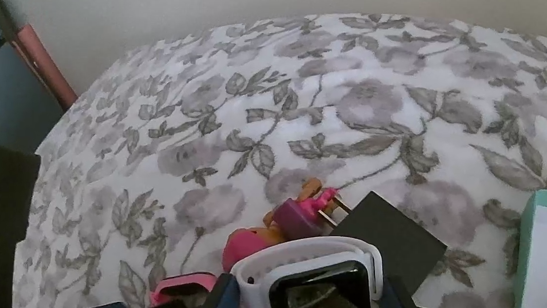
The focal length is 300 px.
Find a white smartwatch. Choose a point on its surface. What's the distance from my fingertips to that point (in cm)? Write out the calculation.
Where the fingertips would meet: pixel (308, 283), depth ≈ 12.9 cm
White smartwatch: pixel (310, 289), depth ≈ 9.9 cm
Ahead = object depth - fingertip depth = 9.9 - 12.9 = -3.0 cm
Right of the fingertips ≈ 0.0 cm
Down from the fingertips ≈ -0.6 cm
Distance = √(ahead² + right² + down²) = √((-3.0)² + 0.0² + (-0.6)²) = 3.1 cm
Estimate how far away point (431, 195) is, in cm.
18.2
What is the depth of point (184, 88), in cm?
36.6
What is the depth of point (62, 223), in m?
0.287
